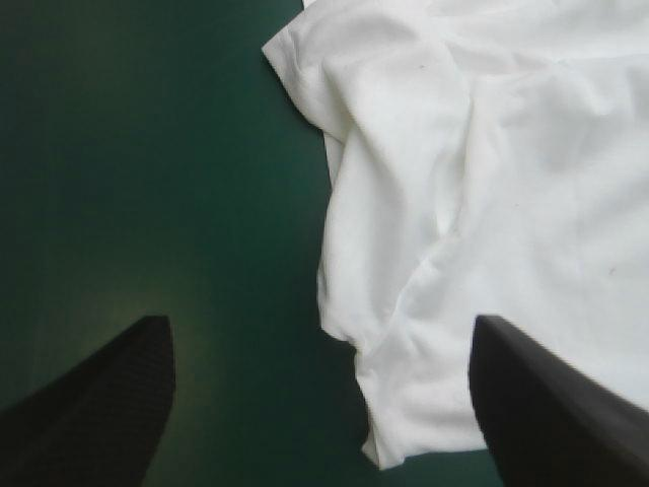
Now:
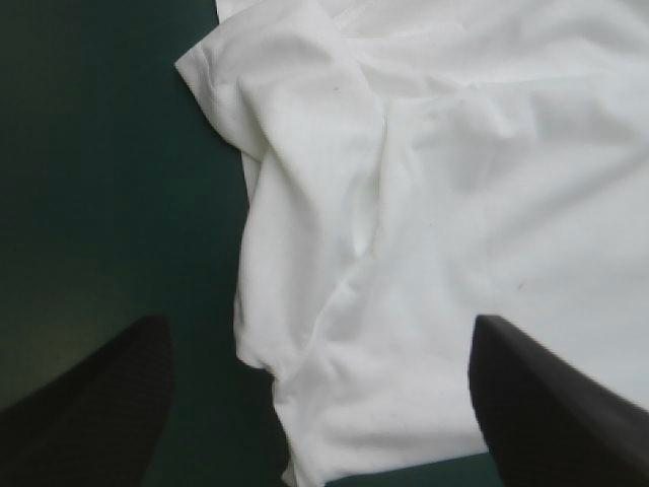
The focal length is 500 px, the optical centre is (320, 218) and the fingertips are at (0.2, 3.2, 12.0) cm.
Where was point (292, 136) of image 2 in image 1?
[377, 114]
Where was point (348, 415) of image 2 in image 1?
[429, 393]
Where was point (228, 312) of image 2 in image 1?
[312, 286]
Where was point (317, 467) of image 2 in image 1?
[398, 442]
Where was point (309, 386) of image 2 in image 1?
[390, 361]
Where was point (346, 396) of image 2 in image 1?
[426, 373]
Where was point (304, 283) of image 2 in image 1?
[387, 259]
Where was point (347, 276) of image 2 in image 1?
[430, 254]
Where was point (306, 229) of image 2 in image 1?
[390, 206]
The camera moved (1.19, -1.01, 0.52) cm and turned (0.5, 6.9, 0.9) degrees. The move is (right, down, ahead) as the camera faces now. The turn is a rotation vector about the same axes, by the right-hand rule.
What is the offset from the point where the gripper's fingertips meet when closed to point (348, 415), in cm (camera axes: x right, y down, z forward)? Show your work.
Same point in image 1: (429, 393)
Lens distortion: small
Corrected for the turn = (429, 393) rotated by (-0.5, -6.9, -0.9) degrees = (370, 393)
Parallax in x = 370 - 348 = 22 px
Pixels from centre = 370 - 320 = 50 px
Depth = (focal length * move right - pixels from centre * move ahead) / parallax = (500 * 1.19 - 50 * 0.52) / 22 = (595 - 26) / 22 = 569 / 22 = 25.9 cm
Right of the camera = (x - centre x) * depth / focal length = (348 - 320) * 25.9 / 500 = 1.5 cm
Down from the camera = (y - centre y) * depth / focal length = (415 - 218) * 25.9 / 500 = 10.2 cm
From the fingertips = (right, down, depth) - fingertips = (1.5, 10.2, 25.9) - (0.2, 3.2, 12.0) = (1.3, 7.0, 13.9) cm
Would the fingertips close on that exact spot? no
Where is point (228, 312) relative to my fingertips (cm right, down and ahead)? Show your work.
Same point in image 1: (312, 286)
Lens distortion: small
Corrected for the turn = (312, 286) rotated by (-0.5, -6.9, -0.9) degrees = (252, 292)
Parallax in x = 252 - 228 = 24 px
Pixels from centre = 252 - 320 = -68 px
Depth = (focal length * move right - pixels from centre * move ahead) / parallax = (500 * 1.19 - (-68) * 0.52) / 24 = (595 - (-35.36)) / 24 = 630.36 / 24 = 26.3 cm
Right of the camera = (x - centre x) * depth / focal length = (228 - 320) * 26.3 / 500 = -4.8 cm
Down from the camera = (y - centre y) * depth / focal length = (312 - 218) * 26.3 / 500 = 4.9 cm
From the fingertips = (right, down, depth) - fingertips = (-4.8, 4.9, 26.3) - (0.2, 3.2, 12.0) = (-5.0, 1.7, 14.3) cm
Would the fingertips close on that exact spot? no
